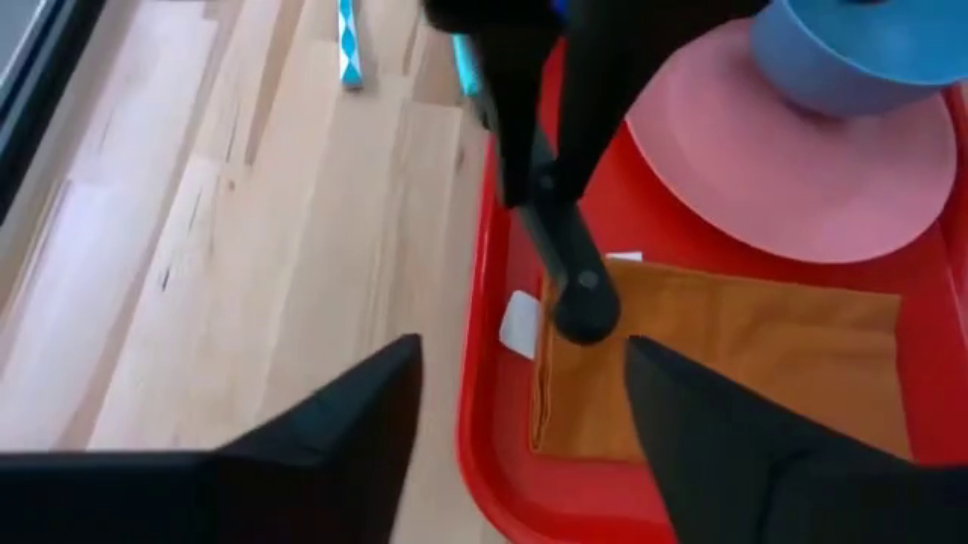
Lateral shift needed to align the end effector with the pink plate seen at (825, 189)? -> 9.2 inches right
how far to strafe and how far to raise or lower to aim at the blue cup seen at (885, 46) -> 11.4 inches right, then 3.7 inches up
Please estimate how far the blue cup seen at (885, 46) lies ahead of the gripper tips along its pointing axis. -> around 12.2 inches
How far past the fingertips, in the pointing direction, is the pink plate seen at (825, 189)? -> around 10.1 inches
